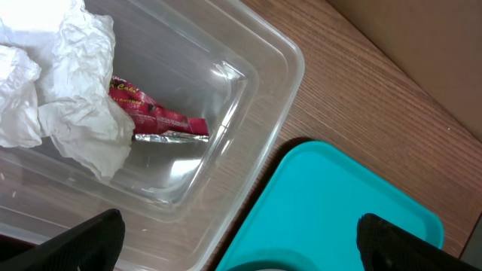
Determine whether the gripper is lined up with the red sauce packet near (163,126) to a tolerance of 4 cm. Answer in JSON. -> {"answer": false}
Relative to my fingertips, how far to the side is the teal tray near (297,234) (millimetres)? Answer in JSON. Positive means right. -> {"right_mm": 72}
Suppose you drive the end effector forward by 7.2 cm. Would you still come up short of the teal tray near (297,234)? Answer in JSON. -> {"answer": true}
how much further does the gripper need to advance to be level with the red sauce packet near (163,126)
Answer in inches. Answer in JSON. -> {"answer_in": 5.1}
